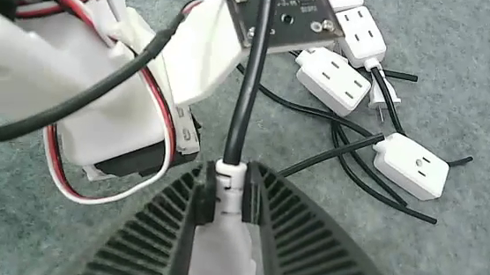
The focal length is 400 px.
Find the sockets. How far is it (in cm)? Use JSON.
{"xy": [332, 77], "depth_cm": 28.8}
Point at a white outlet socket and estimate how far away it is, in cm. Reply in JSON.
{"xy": [223, 241], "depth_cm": 12.9}
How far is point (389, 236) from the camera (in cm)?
28.0
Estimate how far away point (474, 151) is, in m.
0.327
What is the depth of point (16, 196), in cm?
24.0
